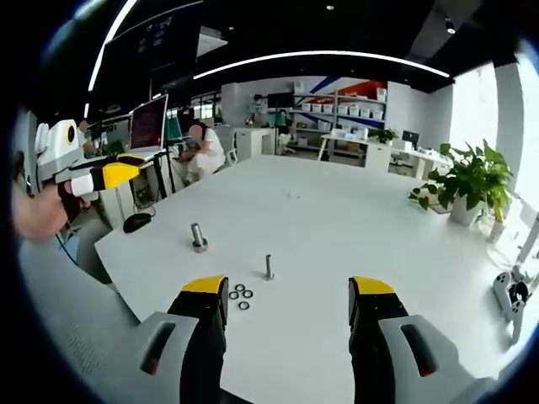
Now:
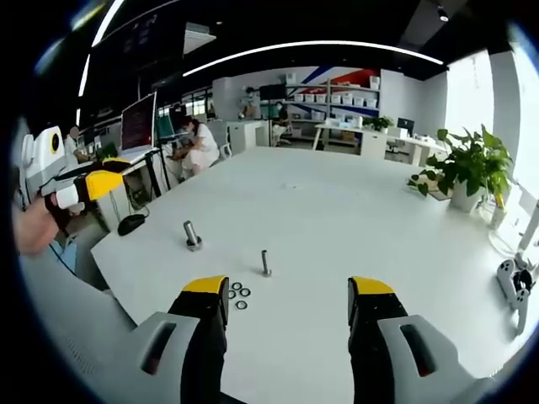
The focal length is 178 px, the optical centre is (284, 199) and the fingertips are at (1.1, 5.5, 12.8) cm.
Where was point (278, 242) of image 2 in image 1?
[281, 248]
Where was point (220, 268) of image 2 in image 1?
[223, 270]
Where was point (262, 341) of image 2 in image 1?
[262, 341]
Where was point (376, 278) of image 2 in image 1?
[377, 278]
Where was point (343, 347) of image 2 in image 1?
[343, 347]
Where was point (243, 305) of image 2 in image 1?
[245, 305]
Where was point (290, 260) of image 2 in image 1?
[293, 266]
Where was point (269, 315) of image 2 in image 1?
[270, 316]
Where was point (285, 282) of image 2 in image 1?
[288, 286]
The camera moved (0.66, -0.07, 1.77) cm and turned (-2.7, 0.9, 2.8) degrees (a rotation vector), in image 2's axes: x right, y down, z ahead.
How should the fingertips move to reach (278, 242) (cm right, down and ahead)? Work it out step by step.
Match in image 1: (281, 248)
Lens distortion: small
With the camera's turn undone = (281, 248) rotated by (2.7, -0.9, -2.8) degrees = (280, 239)
Shift in y = 239 − 242 = -3 px, too small to triangulate
Depth by eye ≈ 39.0 cm
Right of the camera ≈ -1.3 cm
Down from the camera ≈ 9.6 cm
From the fingertips = (right, down, depth) − fingertips = (-1.3, 9.6, 39.0) − (1.1, 5.5, 12.8) = (-2.4, 4.1, 26.2) cm
Between the fingers? no
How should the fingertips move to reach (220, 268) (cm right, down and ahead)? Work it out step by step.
Match in image 1: (223, 270)
Lens distortion: small
With the camera's turn undone = (223, 270) rotated by (2.7, -0.9, -2.8) degrees = (224, 264)
Shift in x = 224 − 220 = 4 px, too small to triangulate
Depth by eye ≈ 31.9 cm
Right of the camera ≈ -12.7 cm
Down from the camera ≈ 13.6 cm
From the fingertips = (right, down, depth) − fingertips = (-12.7, 13.6, 31.9) − (1.1, 5.5, 12.8) = (-13.8, 8.1, 19.1) cm
Between the fingers? no
